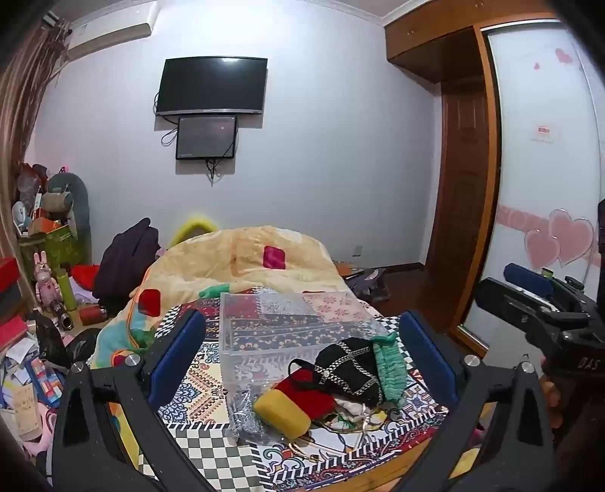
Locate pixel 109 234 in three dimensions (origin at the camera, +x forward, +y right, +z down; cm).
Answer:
(123.9, -139.0, -6.9)

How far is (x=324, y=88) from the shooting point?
1.437m

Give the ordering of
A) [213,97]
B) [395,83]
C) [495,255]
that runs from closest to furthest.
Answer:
[495,255] → [213,97] → [395,83]

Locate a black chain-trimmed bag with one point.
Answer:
(351, 367)

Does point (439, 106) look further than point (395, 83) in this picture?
Yes

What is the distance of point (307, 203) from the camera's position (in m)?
1.678

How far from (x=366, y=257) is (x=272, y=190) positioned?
3.369 ft

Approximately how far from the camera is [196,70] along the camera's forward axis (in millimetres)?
1061

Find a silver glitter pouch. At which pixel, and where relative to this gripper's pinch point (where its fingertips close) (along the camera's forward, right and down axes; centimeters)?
(243, 411), offset (7.6, -6.7, 15.3)

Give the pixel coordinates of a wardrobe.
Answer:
(544, 151)

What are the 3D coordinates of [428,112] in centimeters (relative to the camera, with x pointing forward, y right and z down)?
(177.9, 123.3, -129.8)

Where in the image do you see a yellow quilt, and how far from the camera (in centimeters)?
[242,260], 77.1 centimeters

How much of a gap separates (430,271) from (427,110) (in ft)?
5.352

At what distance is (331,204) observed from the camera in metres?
1.743

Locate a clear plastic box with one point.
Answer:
(287, 326)

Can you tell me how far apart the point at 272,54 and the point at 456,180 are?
6.098 feet

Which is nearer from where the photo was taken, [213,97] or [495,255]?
[495,255]

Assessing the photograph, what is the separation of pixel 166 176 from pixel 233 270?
1.017m

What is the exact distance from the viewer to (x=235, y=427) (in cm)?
18.7

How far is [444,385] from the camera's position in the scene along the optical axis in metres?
0.065

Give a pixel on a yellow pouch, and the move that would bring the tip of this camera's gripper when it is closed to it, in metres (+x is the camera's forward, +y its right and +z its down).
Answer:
(282, 411), offset (0.061, -0.021, 0.135)

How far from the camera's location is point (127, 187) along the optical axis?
3.974ft

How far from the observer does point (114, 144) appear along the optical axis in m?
1.077
